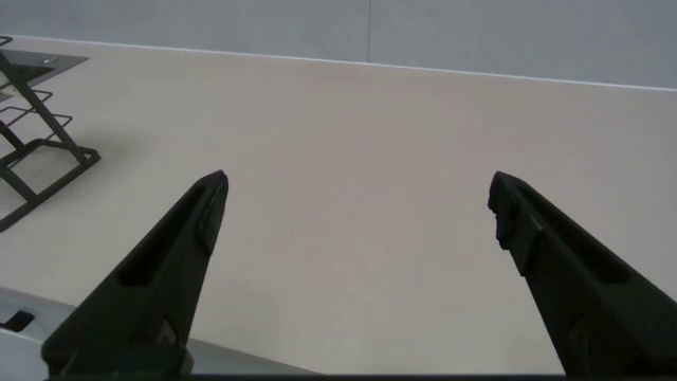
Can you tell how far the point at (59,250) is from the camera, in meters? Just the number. 0.356
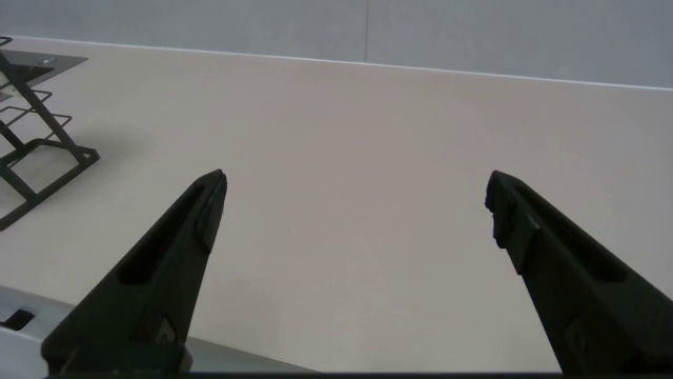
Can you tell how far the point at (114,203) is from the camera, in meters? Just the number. 0.402
